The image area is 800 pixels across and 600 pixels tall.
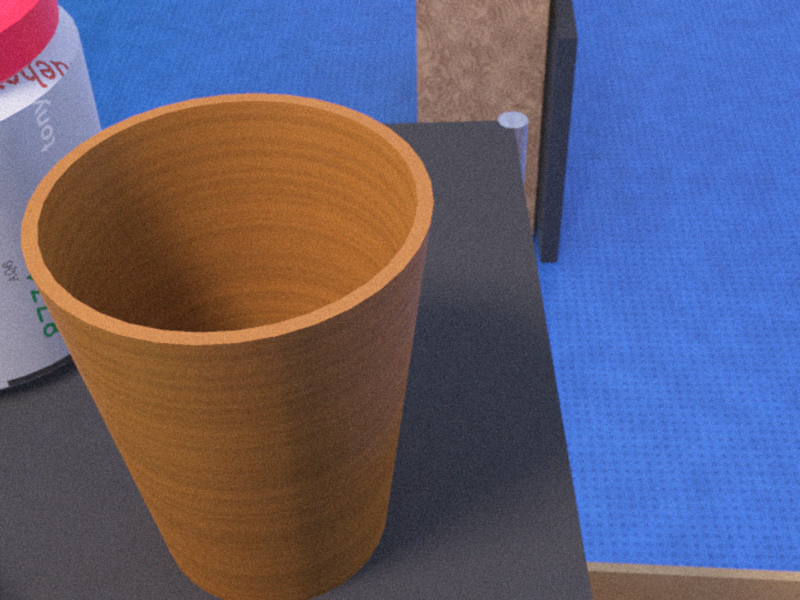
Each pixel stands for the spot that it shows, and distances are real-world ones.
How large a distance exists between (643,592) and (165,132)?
2.141 feet

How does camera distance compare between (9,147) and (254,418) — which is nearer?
(254,418)

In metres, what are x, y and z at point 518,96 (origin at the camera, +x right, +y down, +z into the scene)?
(0.232, -0.399, 2.229)

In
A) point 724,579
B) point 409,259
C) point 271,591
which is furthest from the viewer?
point 724,579

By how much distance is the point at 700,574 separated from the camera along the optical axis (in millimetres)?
791

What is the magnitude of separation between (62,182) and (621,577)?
2.132 ft

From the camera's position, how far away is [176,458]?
0.22 metres

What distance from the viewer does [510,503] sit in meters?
0.28

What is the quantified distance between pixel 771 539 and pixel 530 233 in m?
1.69

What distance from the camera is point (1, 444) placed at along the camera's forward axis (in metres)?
0.30

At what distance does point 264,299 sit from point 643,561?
170.3 cm

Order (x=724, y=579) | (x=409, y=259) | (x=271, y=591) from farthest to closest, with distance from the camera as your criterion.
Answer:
(x=724, y=579), (x=271, y=591), (x=409, y=259)

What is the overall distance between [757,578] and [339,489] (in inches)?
24.75

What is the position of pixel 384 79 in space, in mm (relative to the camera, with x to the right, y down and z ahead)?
(-41, -582, 3001)

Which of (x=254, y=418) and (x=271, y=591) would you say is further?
(x=271, y=591)

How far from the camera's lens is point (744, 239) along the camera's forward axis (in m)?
2.48

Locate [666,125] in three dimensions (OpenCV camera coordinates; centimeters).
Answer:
(65.8, -43.1, 281.1)

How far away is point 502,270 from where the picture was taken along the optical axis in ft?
1.15

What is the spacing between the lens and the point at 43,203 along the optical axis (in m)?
0.22

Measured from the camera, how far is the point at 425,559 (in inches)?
10.68

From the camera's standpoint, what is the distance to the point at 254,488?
0.22 meters

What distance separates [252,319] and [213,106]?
0.187 ft
